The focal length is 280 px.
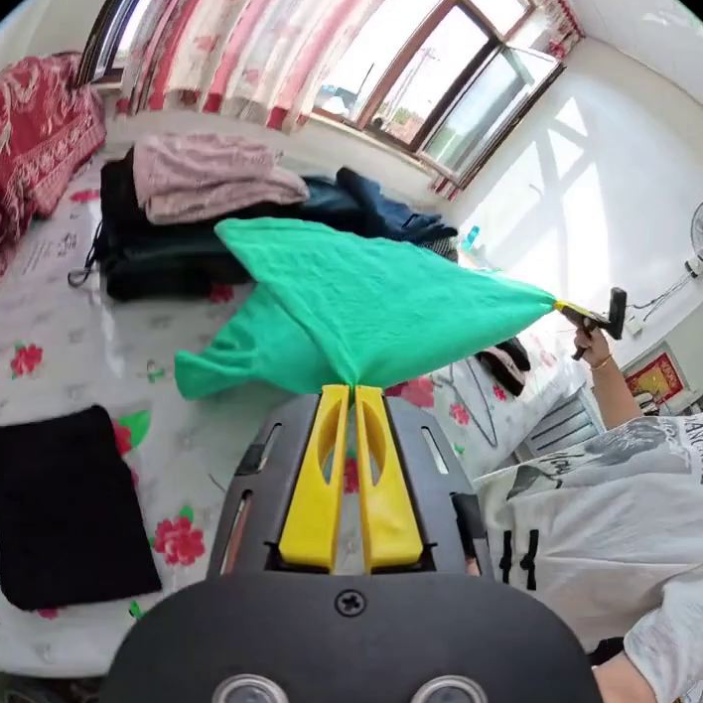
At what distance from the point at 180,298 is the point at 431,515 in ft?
2.430

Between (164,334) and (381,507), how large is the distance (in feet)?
2.102

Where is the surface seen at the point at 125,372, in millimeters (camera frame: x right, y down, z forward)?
(-443, 28, 441)

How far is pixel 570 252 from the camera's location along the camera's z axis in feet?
5.695

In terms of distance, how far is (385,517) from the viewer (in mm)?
64

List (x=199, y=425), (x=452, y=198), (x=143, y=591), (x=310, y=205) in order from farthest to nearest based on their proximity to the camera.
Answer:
(x=452, y=198), (x=310, y=205), (x=199, y=425), (x=143, y=591)

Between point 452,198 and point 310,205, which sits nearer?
point 310,205

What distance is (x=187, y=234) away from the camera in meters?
0.566

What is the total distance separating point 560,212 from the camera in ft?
5.623

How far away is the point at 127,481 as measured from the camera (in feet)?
1.023

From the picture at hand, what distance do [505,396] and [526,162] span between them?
2110 millimetres

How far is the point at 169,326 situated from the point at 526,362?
1.262 meters

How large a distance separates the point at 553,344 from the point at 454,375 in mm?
1555

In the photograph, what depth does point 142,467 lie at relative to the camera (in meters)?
0.358

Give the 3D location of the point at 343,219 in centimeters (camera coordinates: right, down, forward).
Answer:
(-2.3, -35.2, 70.7)

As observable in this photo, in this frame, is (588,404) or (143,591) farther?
(588,404)

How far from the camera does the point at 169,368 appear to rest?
49.6cm

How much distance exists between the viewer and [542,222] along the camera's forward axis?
184.8 centimetres

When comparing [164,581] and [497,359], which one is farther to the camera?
[497,359]

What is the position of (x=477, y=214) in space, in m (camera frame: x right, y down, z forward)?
(1.123, -1.268, 2.251)

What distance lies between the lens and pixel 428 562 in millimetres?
53

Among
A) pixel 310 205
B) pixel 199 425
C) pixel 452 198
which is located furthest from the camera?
pixel 452 198

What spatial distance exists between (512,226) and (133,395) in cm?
267.6
